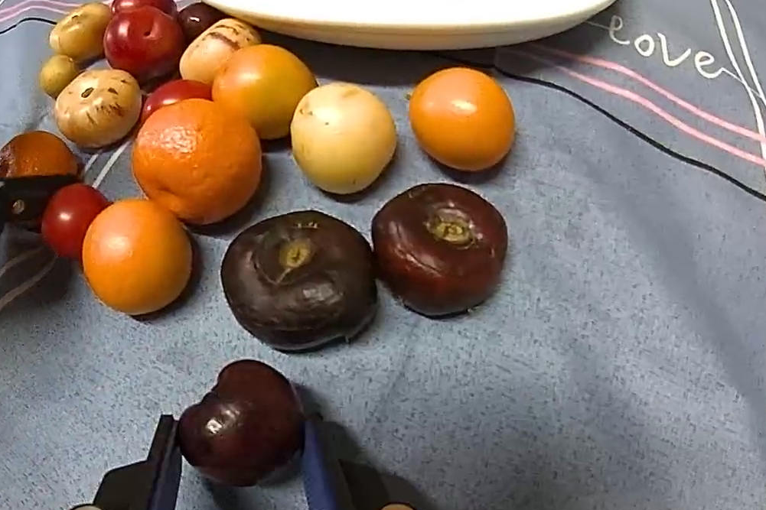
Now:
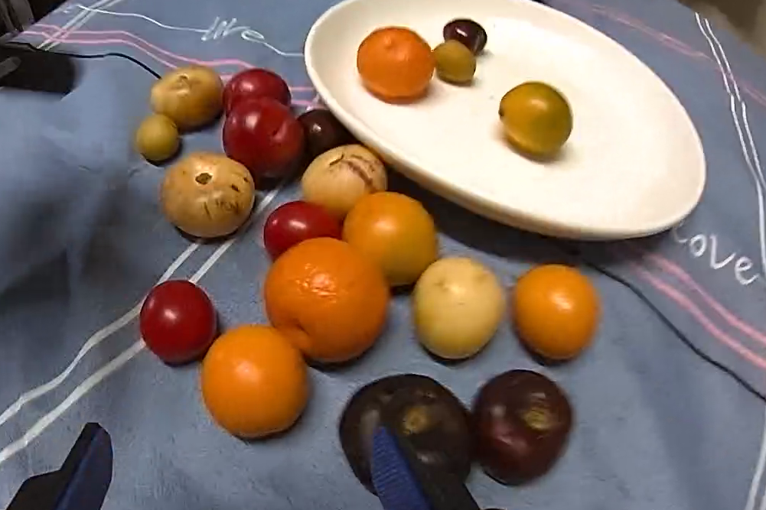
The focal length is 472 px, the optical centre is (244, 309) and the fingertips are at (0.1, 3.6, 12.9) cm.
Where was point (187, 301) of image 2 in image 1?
[82, 202]
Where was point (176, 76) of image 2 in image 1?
[69, 18]
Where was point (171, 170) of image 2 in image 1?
[61, 95]
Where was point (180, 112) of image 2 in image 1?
[75, 47]
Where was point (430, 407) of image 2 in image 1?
[312, 238]
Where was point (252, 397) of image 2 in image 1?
[124, 268]
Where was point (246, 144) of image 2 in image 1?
[122, 51]
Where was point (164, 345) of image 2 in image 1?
[65, 249]
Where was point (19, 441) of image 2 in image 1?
out of view
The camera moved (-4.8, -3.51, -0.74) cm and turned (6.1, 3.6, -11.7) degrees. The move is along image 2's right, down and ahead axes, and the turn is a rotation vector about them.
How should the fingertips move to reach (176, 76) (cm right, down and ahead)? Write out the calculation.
Match in image 1: (69, 18)
Lens distortion: too large to triangulate
Estimated depth: about 26.0 cm
Right of the camera: about -4.1 cm
Down from the camera: about -14.2 cm
From the fingertips = (right, down, depth) - fingertips = (-4.1, -14.2, 26.0) - (0.1, 3.6, 12.9) = (-4.2, -17.8, 13.1) cm
Between the fingers? no
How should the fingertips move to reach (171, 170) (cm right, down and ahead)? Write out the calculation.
Match in image 1: (61, 95)
Lens distortion: too large to triangulate
Estimated depth: about 21.6 cm
Right of the camera: about -3.4 cm
Down from the camera: about -6.6 cm
From the fingertips = (right, down, depth) - fingertips = (-3.4, -6.6, 21.6) - (0.1, 3.6, 12.9) = (-3.5, -10.2, 8.7) cm
Between the fingers? no
